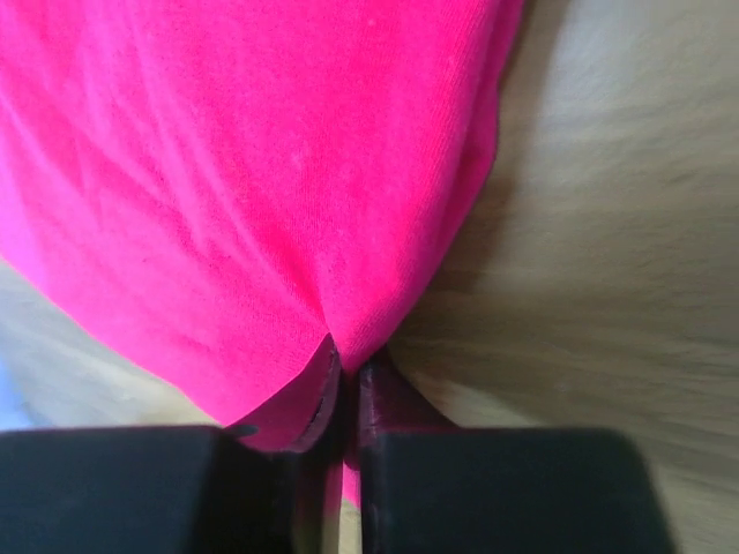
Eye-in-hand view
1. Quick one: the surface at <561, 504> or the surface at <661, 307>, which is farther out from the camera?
The more distant is the surface at <661, 307>.
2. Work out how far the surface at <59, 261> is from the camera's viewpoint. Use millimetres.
It's about 243 mm away.
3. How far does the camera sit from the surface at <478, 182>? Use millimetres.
Estimated at 105 mm.
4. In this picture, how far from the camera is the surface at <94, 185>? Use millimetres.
194 mm or so.
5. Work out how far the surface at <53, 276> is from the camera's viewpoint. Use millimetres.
253 mm, roughly.
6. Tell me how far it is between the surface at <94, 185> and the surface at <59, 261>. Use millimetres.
About 76 mm, straight-line.
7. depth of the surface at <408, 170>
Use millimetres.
It's roughly 106 mm from the lens.
